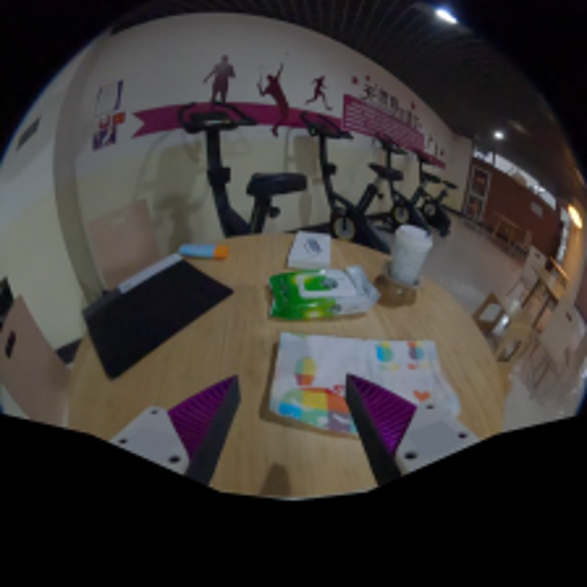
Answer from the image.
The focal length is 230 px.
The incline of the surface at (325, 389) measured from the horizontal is 5°.
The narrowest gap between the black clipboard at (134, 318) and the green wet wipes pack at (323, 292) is 3 inches.
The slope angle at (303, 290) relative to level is 10°.
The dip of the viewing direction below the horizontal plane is 37°.
